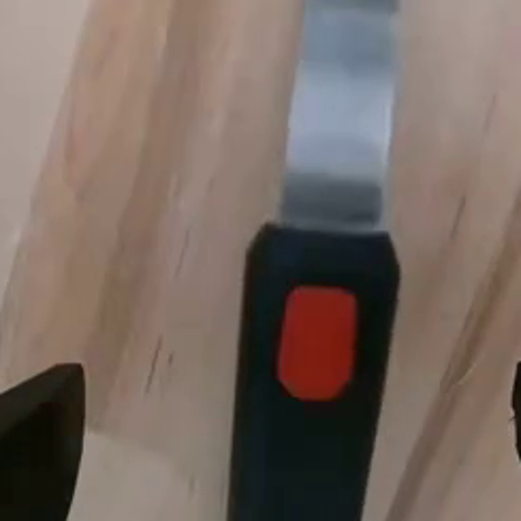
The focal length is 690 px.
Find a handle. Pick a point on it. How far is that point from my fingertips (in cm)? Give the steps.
Where the fingertips would meet: at (304, 400), depth ~ 11.0 cm
Handle: at (323, 276), depth ~ 11.2 cm
Ahead = object depth - fingertip depth = 11.2 - 11.0 = 0.2 cm
Right of the fingertips ~ 0.3 cm
Down from the fingertips ~ -2.0 cm
Distance = sqrt(ahead**2 + right**2 + down**2) = sqrt(0.2**2 + 0.3**2 + (-2.0)**2) = 2.0 cm
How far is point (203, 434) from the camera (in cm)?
14.6
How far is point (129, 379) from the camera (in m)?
0.145
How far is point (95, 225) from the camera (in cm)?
14.1
